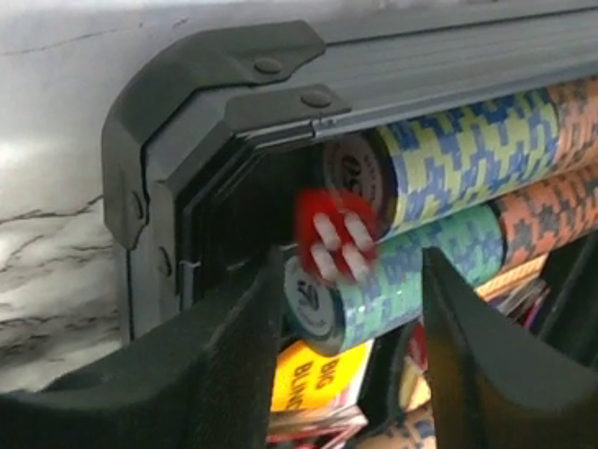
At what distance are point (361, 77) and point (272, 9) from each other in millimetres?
38

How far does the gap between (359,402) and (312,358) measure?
86mm

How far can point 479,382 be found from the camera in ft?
0.237

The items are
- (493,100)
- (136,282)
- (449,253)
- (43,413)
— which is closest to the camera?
(43,413)

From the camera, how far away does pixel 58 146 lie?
0.156m

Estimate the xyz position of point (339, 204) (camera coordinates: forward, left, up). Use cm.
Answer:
(16.7, -1.1, 0.5)

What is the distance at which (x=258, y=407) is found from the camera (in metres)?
0.117

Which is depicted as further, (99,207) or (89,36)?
(99,207)

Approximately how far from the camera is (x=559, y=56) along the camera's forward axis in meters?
0.163

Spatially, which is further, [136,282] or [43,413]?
[136,282]

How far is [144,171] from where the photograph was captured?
0.425ft

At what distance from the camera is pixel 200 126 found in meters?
0.120

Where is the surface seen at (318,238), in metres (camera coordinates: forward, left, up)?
(0.162, -0.005, -0.003)

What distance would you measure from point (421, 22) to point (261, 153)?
73mm

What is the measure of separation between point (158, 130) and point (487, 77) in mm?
76

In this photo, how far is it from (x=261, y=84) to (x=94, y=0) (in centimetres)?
4.1

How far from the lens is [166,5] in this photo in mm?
146

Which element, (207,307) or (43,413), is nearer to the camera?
(43,413)

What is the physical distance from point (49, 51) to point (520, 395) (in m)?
0.119

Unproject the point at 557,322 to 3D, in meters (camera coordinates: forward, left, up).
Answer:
(0.318, -0.132, -0.050)

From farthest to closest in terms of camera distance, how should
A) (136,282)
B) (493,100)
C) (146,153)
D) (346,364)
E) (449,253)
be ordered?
(346,364) → (449,253) → (493,100) → (136,282) → (146,153)

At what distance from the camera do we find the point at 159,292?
0.467 feet

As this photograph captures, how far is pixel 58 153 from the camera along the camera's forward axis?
157mm
